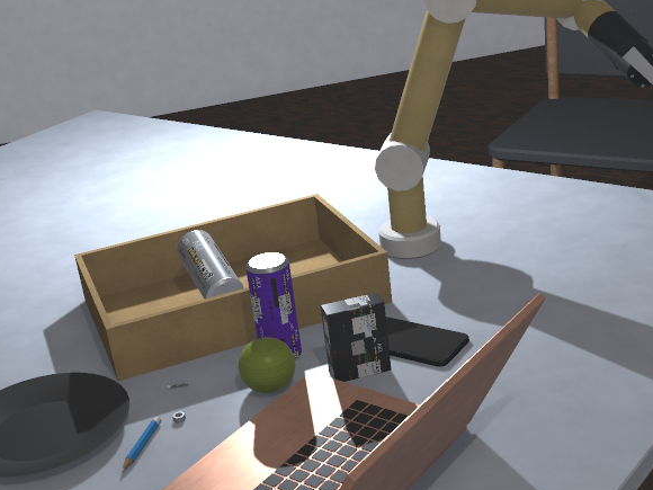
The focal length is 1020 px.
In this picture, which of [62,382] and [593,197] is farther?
[593,197]

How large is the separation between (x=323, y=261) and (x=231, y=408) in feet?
1.266

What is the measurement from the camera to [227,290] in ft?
4.418

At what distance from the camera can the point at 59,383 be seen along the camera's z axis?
1267mm

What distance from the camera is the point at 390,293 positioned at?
4.546 ft

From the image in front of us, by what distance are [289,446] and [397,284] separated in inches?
15.98

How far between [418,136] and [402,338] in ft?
1.038

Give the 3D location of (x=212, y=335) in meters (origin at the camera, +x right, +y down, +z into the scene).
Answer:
(-0.146, 0.115, 1.307)

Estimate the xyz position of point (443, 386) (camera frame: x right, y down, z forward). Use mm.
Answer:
(97, 118, 853)

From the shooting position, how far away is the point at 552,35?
103.08 inches

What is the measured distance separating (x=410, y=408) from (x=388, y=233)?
0.430m

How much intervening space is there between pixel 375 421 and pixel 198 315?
29.6cm

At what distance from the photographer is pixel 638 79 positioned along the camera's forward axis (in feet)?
4.767

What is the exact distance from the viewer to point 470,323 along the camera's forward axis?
1314 millimetres

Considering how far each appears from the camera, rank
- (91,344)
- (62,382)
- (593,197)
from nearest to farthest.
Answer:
(62,382) → (91,344) → (593,197)

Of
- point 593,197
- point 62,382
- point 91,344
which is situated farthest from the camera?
point 593,197

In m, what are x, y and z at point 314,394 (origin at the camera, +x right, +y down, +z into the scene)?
(-0.014, 0.173, 1.180)

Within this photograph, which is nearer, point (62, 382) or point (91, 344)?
point (62, 382)

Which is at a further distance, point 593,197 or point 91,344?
point 593,197

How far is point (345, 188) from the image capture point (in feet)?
5.907

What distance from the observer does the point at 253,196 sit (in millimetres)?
1817

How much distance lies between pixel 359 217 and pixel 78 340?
51.3cm

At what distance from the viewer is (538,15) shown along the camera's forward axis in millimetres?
1488
